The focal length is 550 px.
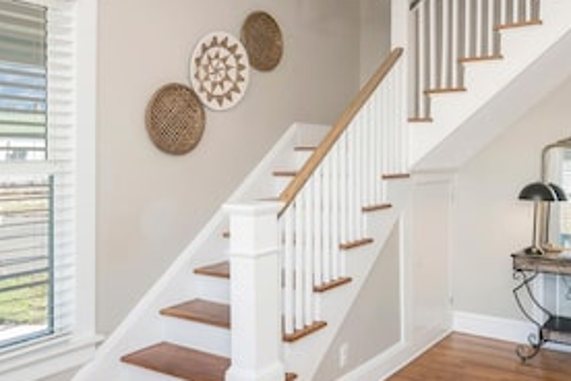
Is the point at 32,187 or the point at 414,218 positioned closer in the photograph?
the point at 32,187

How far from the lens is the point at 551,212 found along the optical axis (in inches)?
154

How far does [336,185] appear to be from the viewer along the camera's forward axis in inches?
124

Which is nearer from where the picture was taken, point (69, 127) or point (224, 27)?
point (69, 127)

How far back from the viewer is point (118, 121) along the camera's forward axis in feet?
10.2

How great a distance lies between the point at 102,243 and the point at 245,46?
153cm

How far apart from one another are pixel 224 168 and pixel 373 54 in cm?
197

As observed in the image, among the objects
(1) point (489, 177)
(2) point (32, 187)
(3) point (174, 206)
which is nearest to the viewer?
(2) point (32, 187)

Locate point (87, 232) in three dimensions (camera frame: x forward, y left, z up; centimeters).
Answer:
(299, 93, -20)

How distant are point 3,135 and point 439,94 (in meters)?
2.42

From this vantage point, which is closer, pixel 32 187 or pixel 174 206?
pixel 32 187

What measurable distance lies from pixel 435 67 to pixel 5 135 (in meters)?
2.50

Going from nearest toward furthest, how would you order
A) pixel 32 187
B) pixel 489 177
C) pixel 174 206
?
pixel 32 187
pixel 174 206
pixel 489 177

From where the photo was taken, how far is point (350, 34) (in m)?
4.66

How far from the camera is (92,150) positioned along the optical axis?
2.97 meters

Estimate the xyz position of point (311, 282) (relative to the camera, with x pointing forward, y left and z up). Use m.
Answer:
(3.01, -0.17, -0.49)

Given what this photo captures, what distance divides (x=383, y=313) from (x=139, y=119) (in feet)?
6.31

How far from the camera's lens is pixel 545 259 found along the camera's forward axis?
12.0 ft

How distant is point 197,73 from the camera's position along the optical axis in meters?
3.41

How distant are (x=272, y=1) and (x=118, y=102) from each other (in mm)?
1409

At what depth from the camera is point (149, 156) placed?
3244mm

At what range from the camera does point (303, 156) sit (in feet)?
13.5

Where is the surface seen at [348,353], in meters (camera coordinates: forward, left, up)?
(3.32, -0.41, -0.97)
